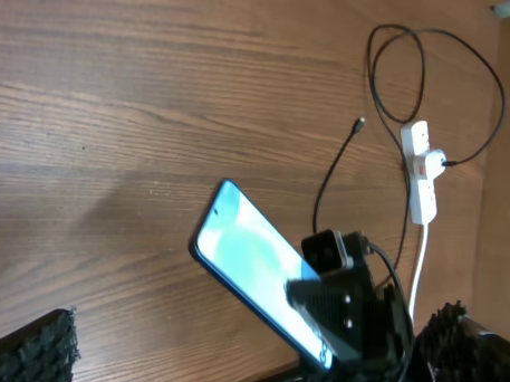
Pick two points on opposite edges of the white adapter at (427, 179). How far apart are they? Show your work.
Real size: about 20.7 cm
Edge pixels: (420, 120), (432, 219)
Apparent size = sqrt((432 - 420)^2 + (219 - 120)^2) = 100 px
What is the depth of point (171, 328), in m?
0.438
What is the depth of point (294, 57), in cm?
51.5
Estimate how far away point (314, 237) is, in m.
0.373
